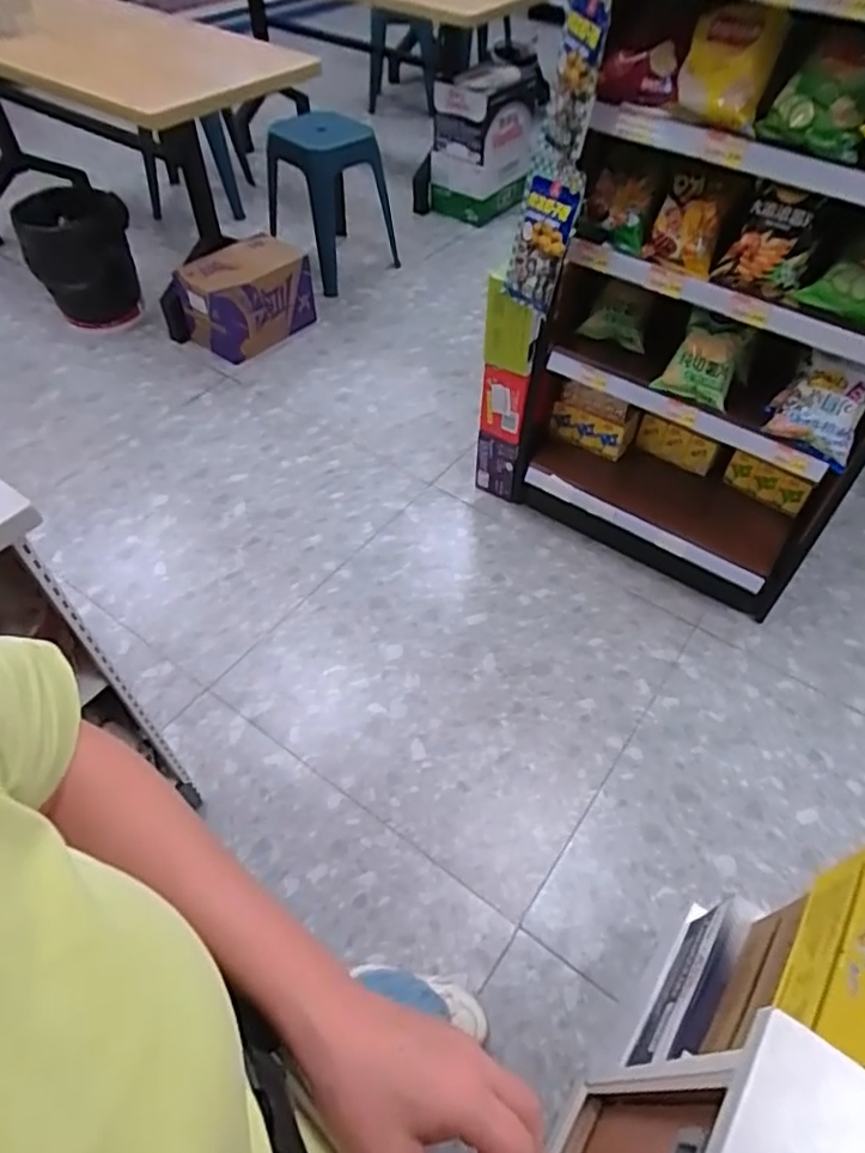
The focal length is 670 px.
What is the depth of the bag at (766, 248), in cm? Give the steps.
Edges: (802, 191), (746, 294)
True span ≈ 20.9 cm
Apparent span = √((802 − 746)² + (294 − 191)²) = 117 px
Depth = focal length × true span ÷ apparent span = 670 × 20.9 ÷ 117 = 119.7 cm
